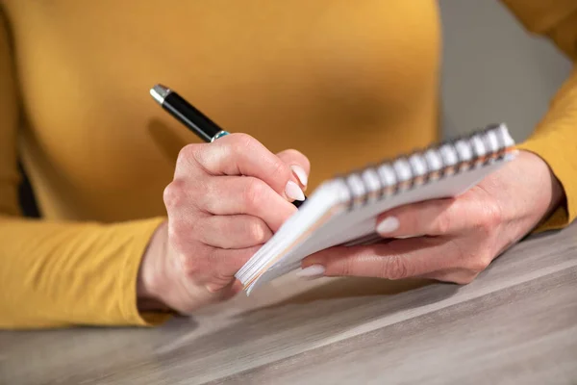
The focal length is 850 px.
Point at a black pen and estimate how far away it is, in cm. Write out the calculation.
Location: (190, 116)
Edges: (152, 88), (302, 203)
Apparent size = √((302 - 152)² + (203 - 88)²) = 189 px
True size ≈ 10.9 cm
Distance from the camera = focal length × true size / apparent size = 850 × 10.9 / 189 = 49.0 cm
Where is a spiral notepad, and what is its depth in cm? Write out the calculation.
Location: (376, 197)
Edges: (238, 272), (509, 134)
Apparent size = √((509 - 238)² + (272 - 134)²) = 304 px
True size ≈ 12.2 cm
Distance from the camera = focal length × true size / apparent size = 850 × 12.2 / 304 = 34.1 cm
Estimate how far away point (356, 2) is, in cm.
56.2
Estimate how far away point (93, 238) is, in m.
0.506
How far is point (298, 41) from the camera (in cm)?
56.3
